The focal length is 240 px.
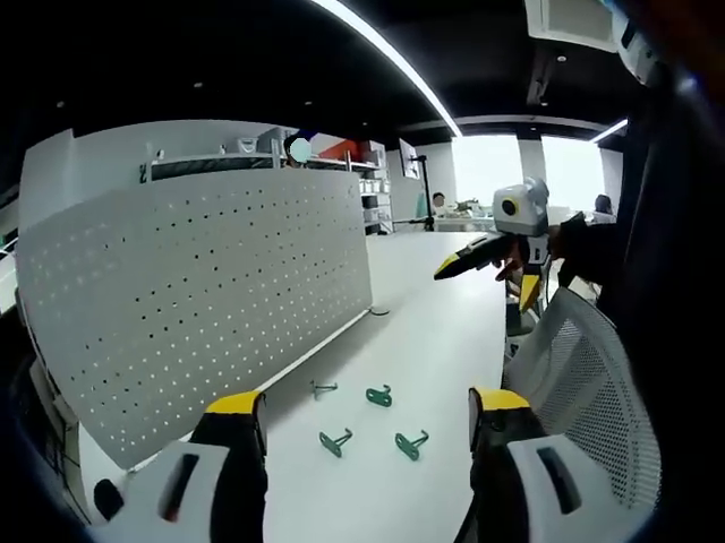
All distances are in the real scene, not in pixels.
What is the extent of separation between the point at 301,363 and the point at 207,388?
202 mm

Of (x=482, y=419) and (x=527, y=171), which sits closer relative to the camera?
(x=482, y=419)

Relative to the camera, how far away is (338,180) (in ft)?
1.667

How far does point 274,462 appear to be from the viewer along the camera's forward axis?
229 millimetres

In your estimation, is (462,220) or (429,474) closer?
(429,474)

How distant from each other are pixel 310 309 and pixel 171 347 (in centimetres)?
28.3

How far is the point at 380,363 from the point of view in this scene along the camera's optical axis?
430 mm

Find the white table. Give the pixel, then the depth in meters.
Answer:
(436,328), 0.524 meters

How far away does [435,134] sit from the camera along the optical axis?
4.636 m

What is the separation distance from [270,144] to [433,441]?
310.2 centimetres

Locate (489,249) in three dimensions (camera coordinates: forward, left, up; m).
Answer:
(0.319, -0.185, 0.046)

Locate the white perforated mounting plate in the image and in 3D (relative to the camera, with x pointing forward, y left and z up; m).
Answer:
(204, 294), at (0.284, 0.226, -0.020)

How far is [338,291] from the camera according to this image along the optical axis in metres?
0.542

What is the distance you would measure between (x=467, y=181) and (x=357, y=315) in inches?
209.24

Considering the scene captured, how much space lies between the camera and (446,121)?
11.495 ft

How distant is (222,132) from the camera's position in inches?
88.01

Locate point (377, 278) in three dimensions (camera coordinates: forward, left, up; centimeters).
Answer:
(93.0, -5.0, 0.5)

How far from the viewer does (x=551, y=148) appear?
353.4cm

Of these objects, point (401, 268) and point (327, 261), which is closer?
point (327, 261)
